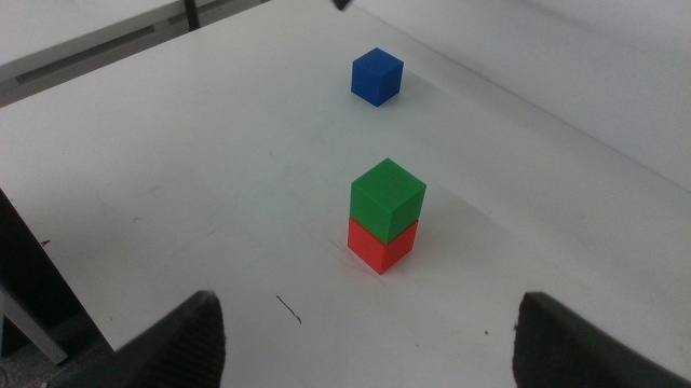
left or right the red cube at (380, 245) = Right.
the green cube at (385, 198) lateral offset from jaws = Right: 0.030 meters.
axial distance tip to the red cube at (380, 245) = 0.327 meters.
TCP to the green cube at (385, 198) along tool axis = 0.313 meters.
